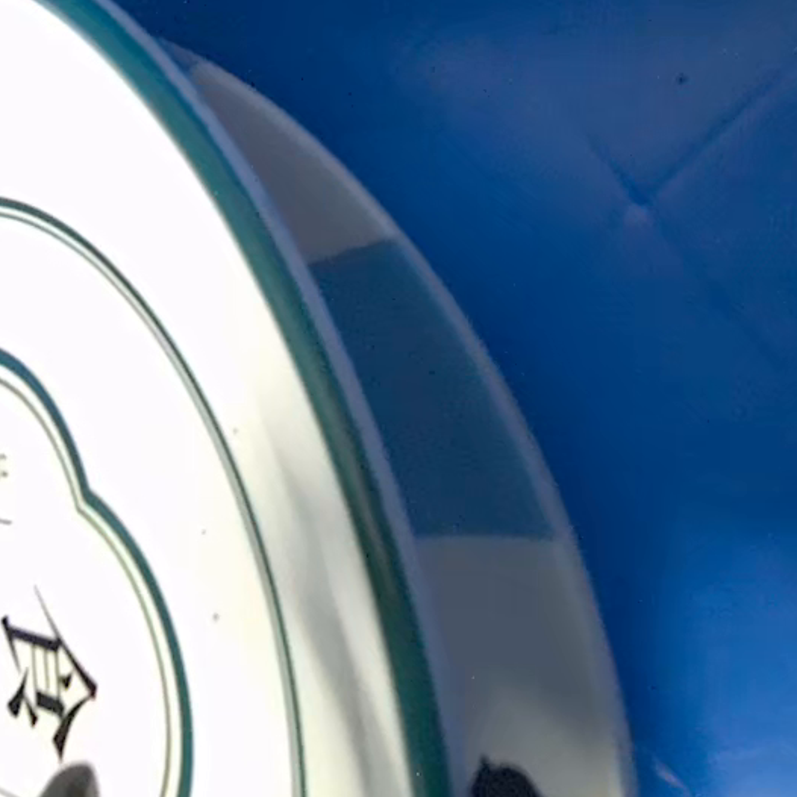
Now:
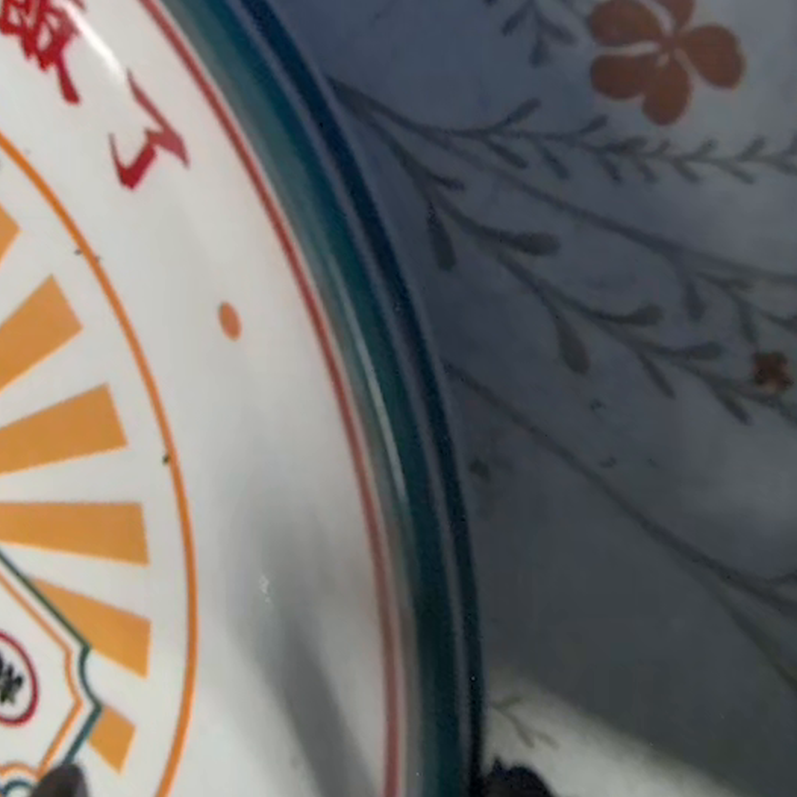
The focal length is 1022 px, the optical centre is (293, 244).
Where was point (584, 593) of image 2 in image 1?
out of view
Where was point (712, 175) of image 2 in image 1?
out of view
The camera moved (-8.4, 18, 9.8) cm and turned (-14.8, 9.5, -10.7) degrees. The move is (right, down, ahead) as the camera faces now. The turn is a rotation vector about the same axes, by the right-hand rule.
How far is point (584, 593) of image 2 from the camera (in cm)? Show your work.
Match in image 1: out of view, so can't triangulate
Depth ~ 11.4 cm
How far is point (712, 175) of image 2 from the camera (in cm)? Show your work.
Match in image 1: out of view, so can't triangulate
Depth ~ 10.2 cm
